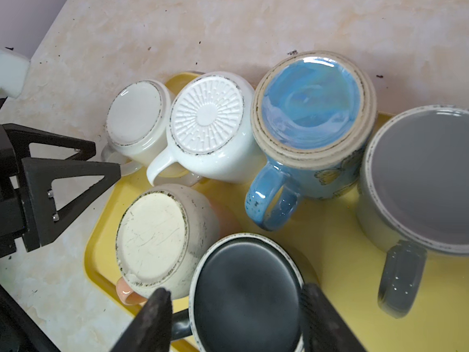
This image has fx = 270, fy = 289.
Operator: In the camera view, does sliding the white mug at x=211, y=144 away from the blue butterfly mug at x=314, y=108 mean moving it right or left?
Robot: Left.
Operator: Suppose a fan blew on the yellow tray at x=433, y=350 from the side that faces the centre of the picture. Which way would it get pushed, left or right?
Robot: Right.
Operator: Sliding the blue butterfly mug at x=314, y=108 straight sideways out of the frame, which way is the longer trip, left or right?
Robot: Left.
